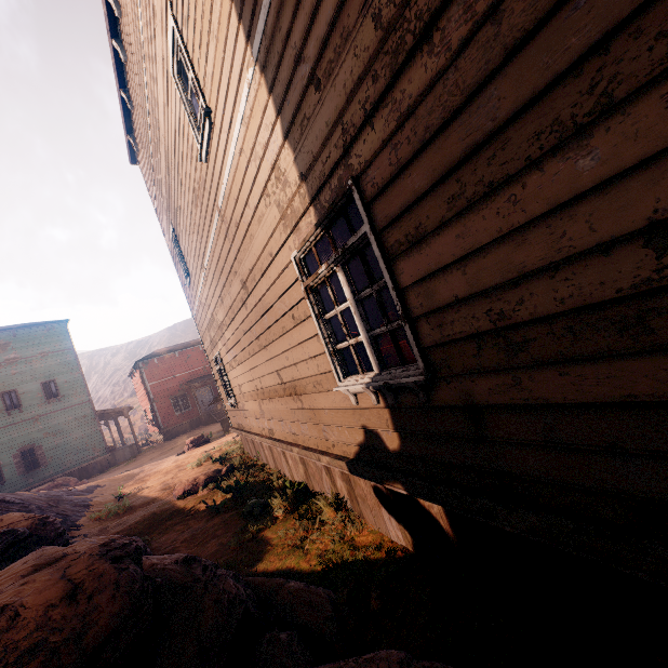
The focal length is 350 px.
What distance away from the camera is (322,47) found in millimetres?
2321

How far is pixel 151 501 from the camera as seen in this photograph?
33.3ft

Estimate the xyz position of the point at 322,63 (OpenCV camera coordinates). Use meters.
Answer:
(-0.08, -1.89, 2.39)

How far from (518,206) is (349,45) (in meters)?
1.51

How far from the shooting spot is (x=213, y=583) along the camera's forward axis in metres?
2.59

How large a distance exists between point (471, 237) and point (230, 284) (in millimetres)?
5270

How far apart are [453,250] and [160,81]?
23.2ft

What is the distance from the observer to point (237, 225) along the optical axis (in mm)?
4957

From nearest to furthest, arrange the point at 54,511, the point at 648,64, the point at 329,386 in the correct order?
the point at 648,64, the point at 329,386, the point at 54,511

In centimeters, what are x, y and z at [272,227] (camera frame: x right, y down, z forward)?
(-69, -121, 391)

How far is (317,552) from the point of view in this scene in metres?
4.29

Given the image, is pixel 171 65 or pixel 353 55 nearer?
pixel 353 55

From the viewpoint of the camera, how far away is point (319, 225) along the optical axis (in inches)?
118

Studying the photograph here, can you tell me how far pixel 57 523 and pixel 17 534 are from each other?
1120 millimetres

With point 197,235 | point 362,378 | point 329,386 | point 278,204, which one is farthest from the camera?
point 197,235

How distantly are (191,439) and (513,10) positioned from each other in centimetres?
1970

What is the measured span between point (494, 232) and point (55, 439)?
1163 inches

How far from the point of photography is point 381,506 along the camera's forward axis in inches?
157

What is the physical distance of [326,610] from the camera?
2.87 metres

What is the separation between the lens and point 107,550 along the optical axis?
2.23 m

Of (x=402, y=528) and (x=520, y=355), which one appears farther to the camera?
(x=402, y=528)

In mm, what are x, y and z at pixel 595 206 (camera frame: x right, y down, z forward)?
(995, -484, 1322)
